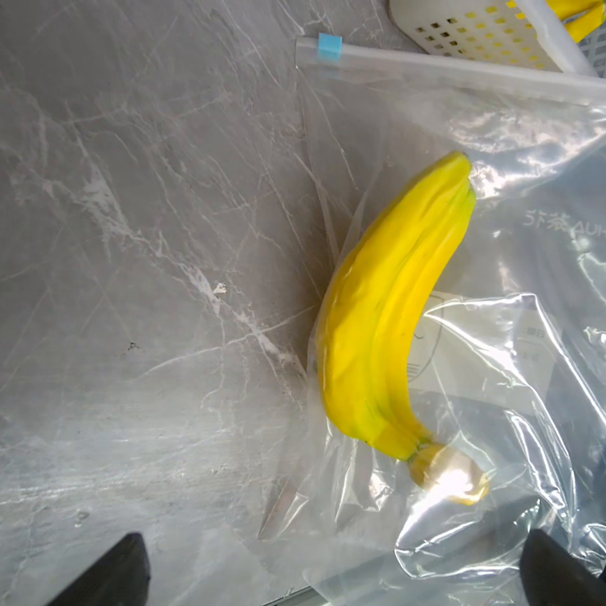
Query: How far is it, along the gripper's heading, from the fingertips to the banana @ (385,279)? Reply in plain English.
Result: The axial distance from the jaws to the banana @ (385,279) is 13.1cm.
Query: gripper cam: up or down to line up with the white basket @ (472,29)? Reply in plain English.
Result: The gripper, to aim squarely at the white basket @ (472,29), must move in the image up.
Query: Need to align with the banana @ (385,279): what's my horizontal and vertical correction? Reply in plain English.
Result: The sideways and vertical offset from the gripper's axis to the banana @ (385,279) is 2.5cm right and 2.2cm up.
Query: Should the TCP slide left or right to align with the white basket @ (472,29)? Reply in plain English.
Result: From the hand's current position, the white basket @ (472,29) is to the right.
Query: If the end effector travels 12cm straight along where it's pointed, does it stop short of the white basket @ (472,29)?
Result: Yes.
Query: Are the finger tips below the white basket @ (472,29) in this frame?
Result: Yes.
